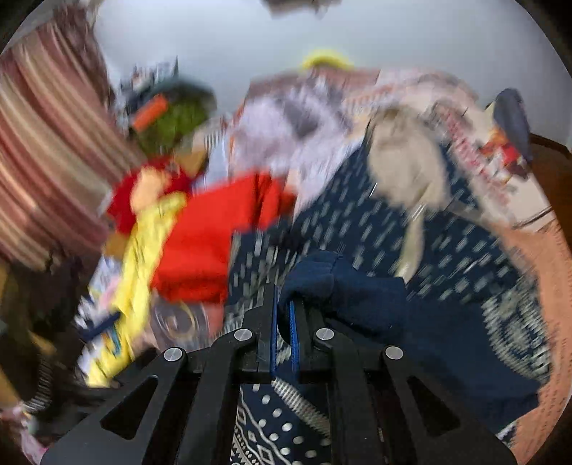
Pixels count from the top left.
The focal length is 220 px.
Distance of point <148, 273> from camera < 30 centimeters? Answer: no
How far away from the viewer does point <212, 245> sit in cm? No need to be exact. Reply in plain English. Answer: The camera is separated from point <212, 245> by 34 centimeters.
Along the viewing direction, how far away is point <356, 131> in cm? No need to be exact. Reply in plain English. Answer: Along the camera's viewing axis, point <356, 131> is 46 centimeters out.
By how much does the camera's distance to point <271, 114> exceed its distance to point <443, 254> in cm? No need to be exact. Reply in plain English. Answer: Subtracting the depth of point <443, 254> from that of point <271, 114> gives 30 centimeters.
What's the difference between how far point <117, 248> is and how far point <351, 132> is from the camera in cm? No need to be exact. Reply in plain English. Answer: In this image, point <117, 248> is behind point <351, 132> by roughly 14 centimeters.
